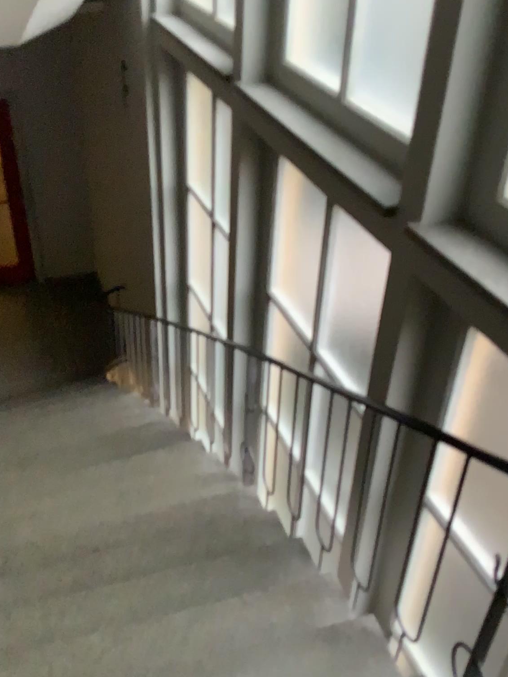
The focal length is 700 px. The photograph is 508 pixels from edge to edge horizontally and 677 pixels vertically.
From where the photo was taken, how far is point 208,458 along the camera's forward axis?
14.7 ft

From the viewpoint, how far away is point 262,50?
11.2 feet

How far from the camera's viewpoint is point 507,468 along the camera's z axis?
68.7 inches

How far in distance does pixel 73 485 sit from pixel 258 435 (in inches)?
51.9

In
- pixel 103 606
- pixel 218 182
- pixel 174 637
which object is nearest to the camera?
pixel 174 637

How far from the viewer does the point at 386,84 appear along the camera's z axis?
2.50m

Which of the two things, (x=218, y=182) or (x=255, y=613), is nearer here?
(x=255, y=613)

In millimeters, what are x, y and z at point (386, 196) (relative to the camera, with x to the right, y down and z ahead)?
(470, -505, 2480)

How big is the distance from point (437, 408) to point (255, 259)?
5.65 feet

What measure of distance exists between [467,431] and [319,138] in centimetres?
131

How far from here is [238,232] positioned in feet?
13.9

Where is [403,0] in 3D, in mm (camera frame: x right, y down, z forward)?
(483, -1092, 2246)

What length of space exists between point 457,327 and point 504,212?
1.57 feet

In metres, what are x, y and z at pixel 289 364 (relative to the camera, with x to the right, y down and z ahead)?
(0.19, 0.14, 3.84)

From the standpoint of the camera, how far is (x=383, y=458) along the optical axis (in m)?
2.66

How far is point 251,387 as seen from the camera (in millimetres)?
3850

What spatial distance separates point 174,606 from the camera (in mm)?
2707

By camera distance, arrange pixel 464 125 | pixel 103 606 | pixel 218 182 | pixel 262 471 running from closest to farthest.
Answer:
pixel 464 125 → pixel 103 606 → pixel 262 471 → pixel 218 182

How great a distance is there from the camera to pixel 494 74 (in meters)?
2.00

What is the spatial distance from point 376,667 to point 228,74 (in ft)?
9.78

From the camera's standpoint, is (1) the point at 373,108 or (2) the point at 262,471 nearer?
(1) the point at 373,108

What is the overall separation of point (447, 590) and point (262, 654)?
2.44 ft

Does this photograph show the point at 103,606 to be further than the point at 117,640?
Yes
